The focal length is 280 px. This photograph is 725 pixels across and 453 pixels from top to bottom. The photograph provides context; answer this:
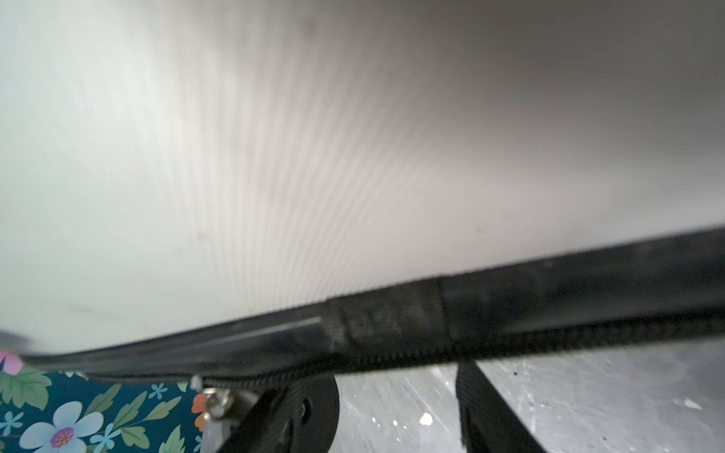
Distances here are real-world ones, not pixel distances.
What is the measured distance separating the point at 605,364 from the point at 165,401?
722 mm

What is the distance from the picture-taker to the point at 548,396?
0.639 feet

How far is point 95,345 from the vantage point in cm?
8.5

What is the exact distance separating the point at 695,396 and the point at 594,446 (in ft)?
0.205

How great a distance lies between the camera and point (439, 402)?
0.247m

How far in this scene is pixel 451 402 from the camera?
240mm

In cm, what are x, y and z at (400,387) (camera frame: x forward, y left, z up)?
(27.6, -3.8, -14.6)

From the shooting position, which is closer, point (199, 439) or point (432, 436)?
point (432, 436)

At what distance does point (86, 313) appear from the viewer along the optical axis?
72mm

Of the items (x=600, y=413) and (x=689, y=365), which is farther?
(x=600, y=413)

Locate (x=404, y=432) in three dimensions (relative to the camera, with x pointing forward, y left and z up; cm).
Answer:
(26.7, -4.0, -17.9)

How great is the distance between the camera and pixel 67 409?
499mm

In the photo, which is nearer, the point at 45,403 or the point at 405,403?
the point at 405,403

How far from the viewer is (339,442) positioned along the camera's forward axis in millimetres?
320

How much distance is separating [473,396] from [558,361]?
0.162 m

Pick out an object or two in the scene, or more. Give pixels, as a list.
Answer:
- zipper band (563,299)

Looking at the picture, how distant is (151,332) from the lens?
0.248 feet

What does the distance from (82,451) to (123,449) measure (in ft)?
0.183
